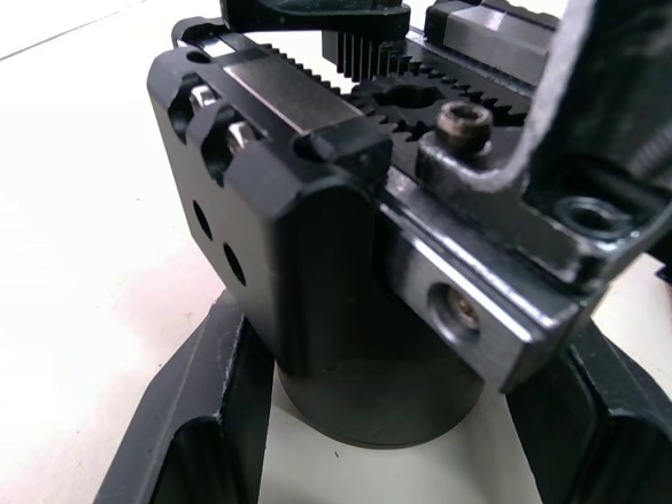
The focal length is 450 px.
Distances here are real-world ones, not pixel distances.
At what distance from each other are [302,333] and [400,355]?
0.074 feet

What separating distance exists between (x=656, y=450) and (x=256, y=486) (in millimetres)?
56

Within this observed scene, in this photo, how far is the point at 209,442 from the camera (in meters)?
0.059

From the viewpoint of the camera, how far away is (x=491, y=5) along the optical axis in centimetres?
7.0

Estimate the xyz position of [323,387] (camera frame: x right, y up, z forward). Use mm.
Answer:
(-2, -23, 76)

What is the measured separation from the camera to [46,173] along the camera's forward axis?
5.72 inches

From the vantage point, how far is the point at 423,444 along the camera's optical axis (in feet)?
0.289

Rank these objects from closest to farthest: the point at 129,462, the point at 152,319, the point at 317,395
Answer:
the point at 129,462 → the point at 317,395 → the point at 152,319

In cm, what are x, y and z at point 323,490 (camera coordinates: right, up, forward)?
(-0.2, -4.4, 8.3)

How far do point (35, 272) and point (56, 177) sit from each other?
0.135 feet

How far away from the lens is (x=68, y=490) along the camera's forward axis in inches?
3.20

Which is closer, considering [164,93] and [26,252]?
[164,93]

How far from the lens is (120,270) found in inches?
4.58

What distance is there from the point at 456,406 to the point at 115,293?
0.083 metres

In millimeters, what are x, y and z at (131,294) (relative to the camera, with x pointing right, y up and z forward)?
(-50, -10, 111)

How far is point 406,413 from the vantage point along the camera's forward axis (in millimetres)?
75

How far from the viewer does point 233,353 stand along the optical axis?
0.065m

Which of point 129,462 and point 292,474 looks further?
point 292,474

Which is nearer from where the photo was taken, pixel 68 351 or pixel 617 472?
pixel 617 472

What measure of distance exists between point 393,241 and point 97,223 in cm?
10.7

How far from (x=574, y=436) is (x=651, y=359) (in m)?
0.055

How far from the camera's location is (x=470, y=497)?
8.2cm

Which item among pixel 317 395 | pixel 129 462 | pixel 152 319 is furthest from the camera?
pixel 152 319
